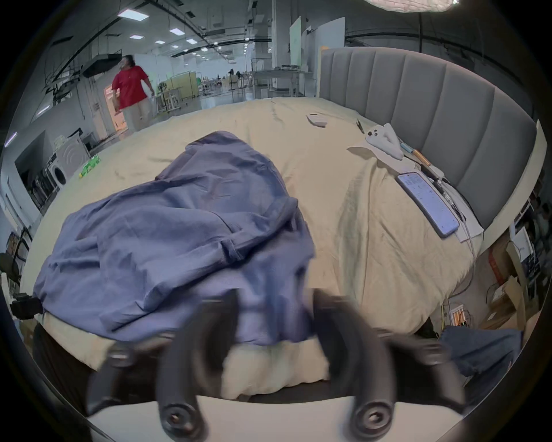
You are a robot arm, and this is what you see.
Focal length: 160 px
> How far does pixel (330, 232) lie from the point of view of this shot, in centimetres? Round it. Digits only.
19
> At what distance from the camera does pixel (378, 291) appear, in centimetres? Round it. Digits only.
14
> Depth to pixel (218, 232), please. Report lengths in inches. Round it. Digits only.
6
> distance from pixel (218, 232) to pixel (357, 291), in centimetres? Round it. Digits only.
15
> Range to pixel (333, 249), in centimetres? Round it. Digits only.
18
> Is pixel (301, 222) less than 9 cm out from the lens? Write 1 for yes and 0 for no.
0
